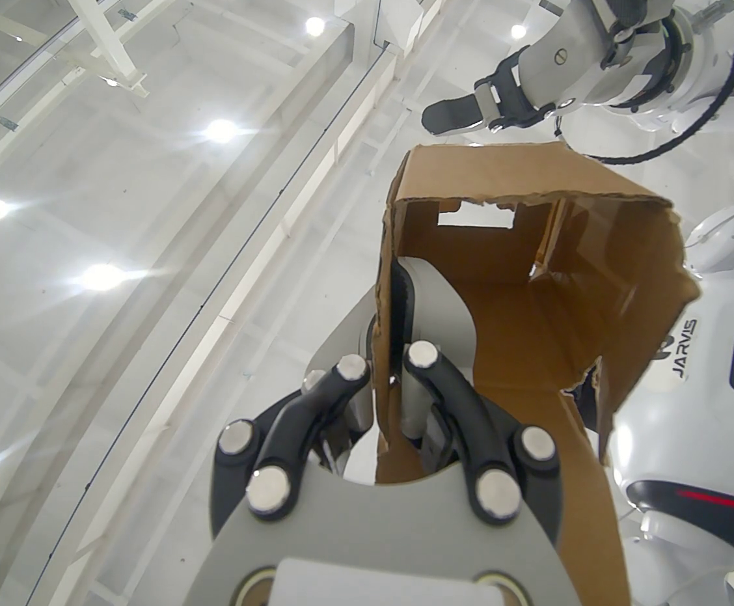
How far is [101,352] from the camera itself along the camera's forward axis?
3.975 metres

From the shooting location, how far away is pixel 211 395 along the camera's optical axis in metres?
4.323

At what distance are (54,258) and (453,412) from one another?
4901 millimetres

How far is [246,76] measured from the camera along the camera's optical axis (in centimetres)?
388.5

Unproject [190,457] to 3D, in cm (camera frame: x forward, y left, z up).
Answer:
(424.6, 231.4, -205.2)

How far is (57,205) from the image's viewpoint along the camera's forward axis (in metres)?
3.360

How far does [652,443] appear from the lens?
0.316 metres

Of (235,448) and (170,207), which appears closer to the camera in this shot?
(235,448)

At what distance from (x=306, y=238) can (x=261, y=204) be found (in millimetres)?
768

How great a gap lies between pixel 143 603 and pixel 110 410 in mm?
2570

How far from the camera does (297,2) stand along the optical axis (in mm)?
3966

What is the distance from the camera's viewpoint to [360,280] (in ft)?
13.924

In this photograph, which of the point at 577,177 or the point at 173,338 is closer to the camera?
the point at 577,177

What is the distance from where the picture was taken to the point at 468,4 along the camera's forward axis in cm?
455.1

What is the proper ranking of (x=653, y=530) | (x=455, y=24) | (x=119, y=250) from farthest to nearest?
1. (x=455, y=24)
2. (x=119, y=250)
3. (x=653, y=530)

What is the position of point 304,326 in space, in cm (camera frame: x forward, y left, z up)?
(426.8, 79.0, -30.9)

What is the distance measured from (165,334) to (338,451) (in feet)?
15.814

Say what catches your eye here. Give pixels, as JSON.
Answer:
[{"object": "carton", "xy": [539, 289]}]
